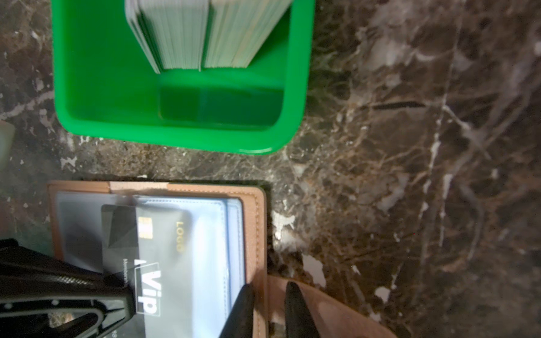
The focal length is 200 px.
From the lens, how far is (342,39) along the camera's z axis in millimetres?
83

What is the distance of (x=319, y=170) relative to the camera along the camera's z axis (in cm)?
8.8

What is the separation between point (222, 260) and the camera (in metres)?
0.096

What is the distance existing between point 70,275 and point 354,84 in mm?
167

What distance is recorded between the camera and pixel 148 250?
107 mm

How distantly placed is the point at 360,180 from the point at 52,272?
163 millimetres

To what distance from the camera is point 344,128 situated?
0.084 m

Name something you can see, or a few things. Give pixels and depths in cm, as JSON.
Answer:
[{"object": "table", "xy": [420, 178], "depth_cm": 7.7}, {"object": "open card holder", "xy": [259, 241], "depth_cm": 9.4}]

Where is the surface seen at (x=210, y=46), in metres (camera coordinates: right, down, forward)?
(-0.022, -0.042, 0.076)

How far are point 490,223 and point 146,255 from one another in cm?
15.1

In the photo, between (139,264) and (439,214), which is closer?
(439,214)

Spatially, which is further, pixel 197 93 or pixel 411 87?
pixel 197 93

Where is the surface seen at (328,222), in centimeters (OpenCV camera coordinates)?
(2.5, 2.2, 8.8)

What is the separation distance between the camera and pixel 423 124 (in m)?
0.076

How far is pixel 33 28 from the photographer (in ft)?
0.479

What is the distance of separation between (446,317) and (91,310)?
6.40 inches

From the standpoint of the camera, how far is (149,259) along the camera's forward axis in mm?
108

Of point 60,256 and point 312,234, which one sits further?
point 60,256
